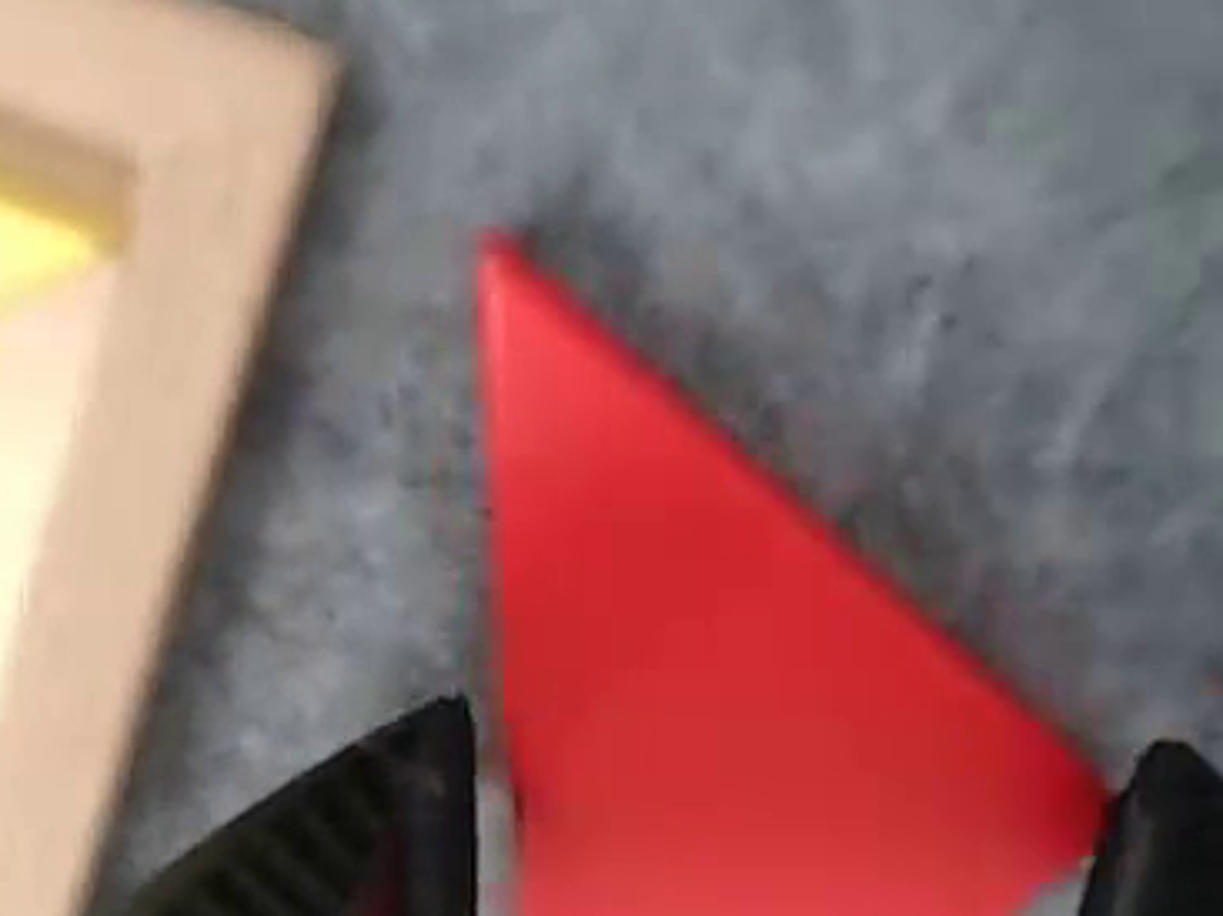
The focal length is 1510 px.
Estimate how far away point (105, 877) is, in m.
0.129
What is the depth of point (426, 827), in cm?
10.8
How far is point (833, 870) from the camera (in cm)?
11.8
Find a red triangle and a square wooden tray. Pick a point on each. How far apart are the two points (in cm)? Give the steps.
Red triangle: pixel (783, 800), depth: about 11.5 cm
Square wooden tray: pixel (145, 108), depth: about 9.7 cm
Offset across the image: about 6.5 cm
Depth offset = 11.5 - 9.7 = 1.8 cm
Total distance = sqrt(offset across the image^2 + depth offset^2) = sqrt(6.5^2 + 1.8^2) = 6.7 cm
